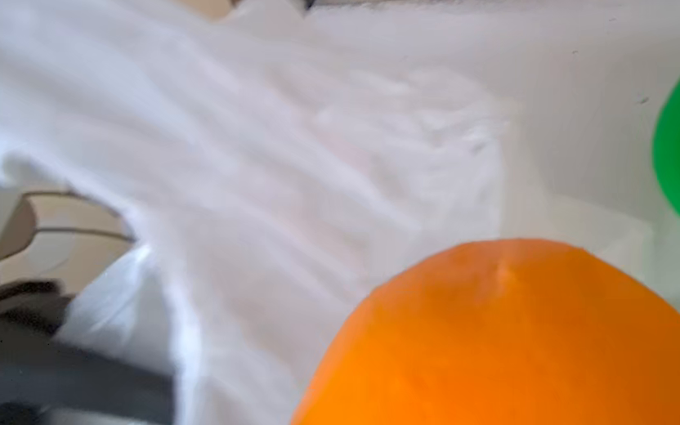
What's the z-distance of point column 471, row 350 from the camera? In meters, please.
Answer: 0.07 m.
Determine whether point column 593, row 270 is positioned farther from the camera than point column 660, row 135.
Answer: No.
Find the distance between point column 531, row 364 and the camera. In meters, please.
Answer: 0.06 m.
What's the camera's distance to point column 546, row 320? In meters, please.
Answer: 0.07 m.
